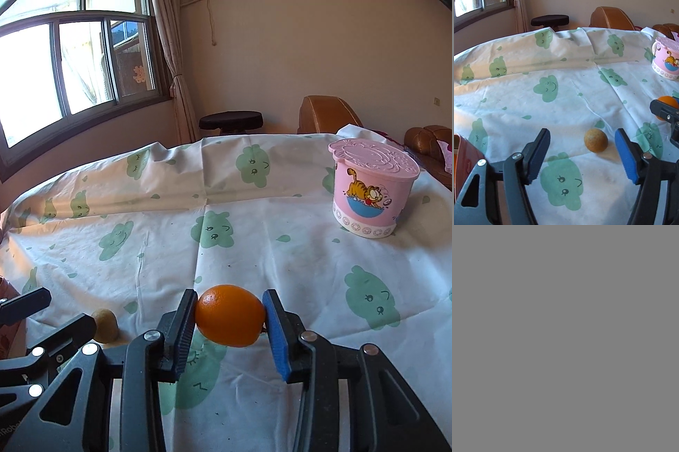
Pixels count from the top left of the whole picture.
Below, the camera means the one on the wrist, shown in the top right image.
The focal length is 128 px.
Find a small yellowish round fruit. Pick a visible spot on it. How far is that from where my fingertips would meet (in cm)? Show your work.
Where the fingertips would meet: pixel (582, 131), depth ≈ 13.1 cm
Small yellowish round fruit: pixel (596, 140), depth ≈ 13.2 cm
Ahead = object depth - fingertip depth = 13.2 - 13.1 = 0.1 cm
Right of the fingertips ≈ 1.5 cm
Down from the fingertips ≈ 1.0 cm
Total distance = √(ahead² + right² + down²) = √(0.1² + 1.5² + 1.0²) = 1.8 cm
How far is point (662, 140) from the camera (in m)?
0.147
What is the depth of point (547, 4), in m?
1.760
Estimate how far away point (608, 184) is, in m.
0.112
